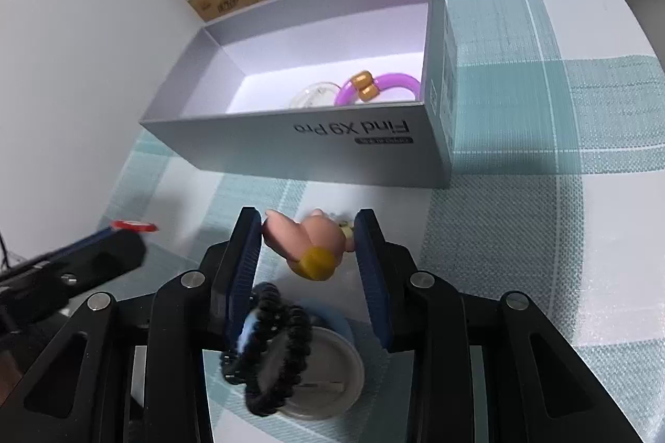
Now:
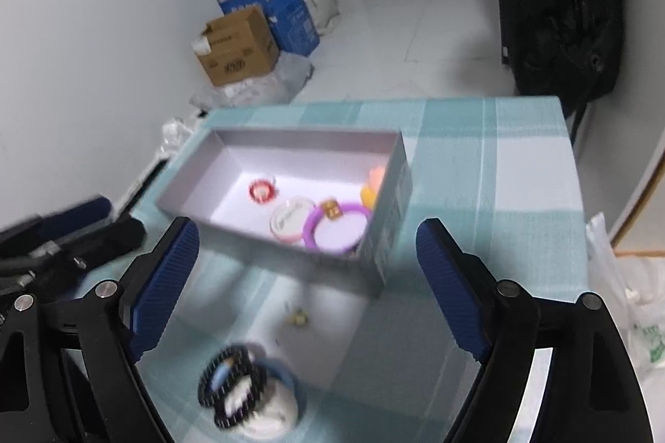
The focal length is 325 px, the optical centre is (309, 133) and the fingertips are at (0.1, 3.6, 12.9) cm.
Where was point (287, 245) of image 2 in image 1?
[319, 109]
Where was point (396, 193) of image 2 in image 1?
[445, 40]
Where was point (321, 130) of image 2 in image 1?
out of view
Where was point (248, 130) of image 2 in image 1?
[244, 13]
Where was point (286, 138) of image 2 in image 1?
[291, 11]
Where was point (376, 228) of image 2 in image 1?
[432, 70]
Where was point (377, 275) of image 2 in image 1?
[444, 145]
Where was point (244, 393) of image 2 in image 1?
[282, 356]
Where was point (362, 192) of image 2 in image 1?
[398, 60]
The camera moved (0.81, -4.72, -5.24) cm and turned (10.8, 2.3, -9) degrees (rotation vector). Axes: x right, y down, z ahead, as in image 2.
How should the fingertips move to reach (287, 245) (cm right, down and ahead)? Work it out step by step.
Match in image 1: (319, 109)
Lens distortion: too large to triangulate
Depth: about 17.2 cm
Right of the camera: about -1.2 cm
Down from the camera: about 6.2 cm
Offset = (right, down, depth) - fingertips = (-1.2, 6.2, 17.2) - (0.1, 3.6, 12.9) = (-1.3, 2.6, 4.3) cm
Between the fingers? no
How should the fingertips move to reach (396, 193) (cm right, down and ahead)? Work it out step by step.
Match in image 1: (445, 40)
Lens distortion: too large to triangulate
Depth: about 20.4 cm
Right of the camera: about 5.7 cm
Down from the camera: about 3.9 cm
Offset = (right, down, depth) - fingertips = (5.7, 3.9, 20.4) - (0.1, 3.6, 12.9) = (5.6, 0.3, 7.5) cm
Between the fingers? no
